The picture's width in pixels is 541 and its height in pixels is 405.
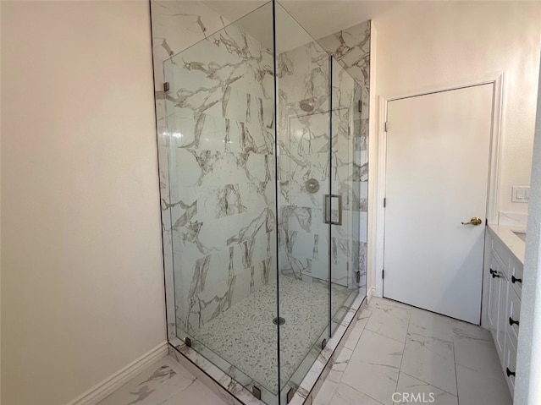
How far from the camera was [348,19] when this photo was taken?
2221 millimetres

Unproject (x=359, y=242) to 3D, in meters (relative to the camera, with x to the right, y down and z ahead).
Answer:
(0.90, 0.40, 2.42)

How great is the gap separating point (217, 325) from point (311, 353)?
795mm

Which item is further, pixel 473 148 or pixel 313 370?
pixel 473 148

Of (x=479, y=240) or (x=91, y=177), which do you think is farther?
(x=479, y=240)

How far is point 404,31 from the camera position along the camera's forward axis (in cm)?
219

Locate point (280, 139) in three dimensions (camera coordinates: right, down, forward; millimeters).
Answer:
(98, -610, 2310)

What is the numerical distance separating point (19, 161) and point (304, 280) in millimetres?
2332

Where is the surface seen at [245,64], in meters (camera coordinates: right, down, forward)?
(-0.23, -1.28, 2.23)

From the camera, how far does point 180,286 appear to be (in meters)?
1.86

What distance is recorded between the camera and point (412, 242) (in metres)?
2.29

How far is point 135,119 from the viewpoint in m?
1.54

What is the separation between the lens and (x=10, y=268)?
1.11 metres

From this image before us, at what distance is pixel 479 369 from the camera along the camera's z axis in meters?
1.58

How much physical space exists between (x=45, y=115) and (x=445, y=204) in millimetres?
2820

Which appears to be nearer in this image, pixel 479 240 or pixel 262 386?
pixel 262 386

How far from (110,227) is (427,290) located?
8.66 feet

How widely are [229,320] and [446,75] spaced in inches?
109

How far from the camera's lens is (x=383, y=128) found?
7.68 feet

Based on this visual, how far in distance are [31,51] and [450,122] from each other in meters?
2.79

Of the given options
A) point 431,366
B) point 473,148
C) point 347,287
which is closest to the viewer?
point 431,366

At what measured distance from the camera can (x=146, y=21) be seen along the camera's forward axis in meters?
1.57

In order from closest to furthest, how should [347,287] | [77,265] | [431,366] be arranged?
[77,265] → [431,366] → [347,287]
